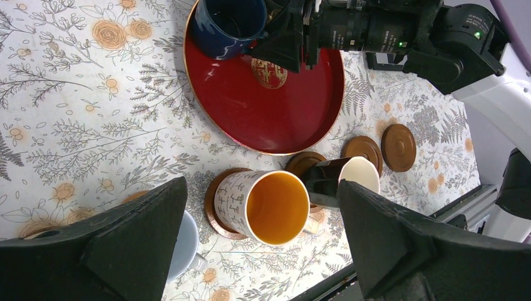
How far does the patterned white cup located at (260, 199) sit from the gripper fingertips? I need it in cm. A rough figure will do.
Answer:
26
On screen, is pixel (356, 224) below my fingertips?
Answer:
yes
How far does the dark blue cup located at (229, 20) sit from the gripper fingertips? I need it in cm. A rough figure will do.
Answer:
36
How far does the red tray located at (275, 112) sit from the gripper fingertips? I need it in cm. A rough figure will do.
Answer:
33
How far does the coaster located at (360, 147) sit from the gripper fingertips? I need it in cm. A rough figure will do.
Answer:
44
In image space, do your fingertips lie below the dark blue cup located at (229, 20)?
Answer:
yes
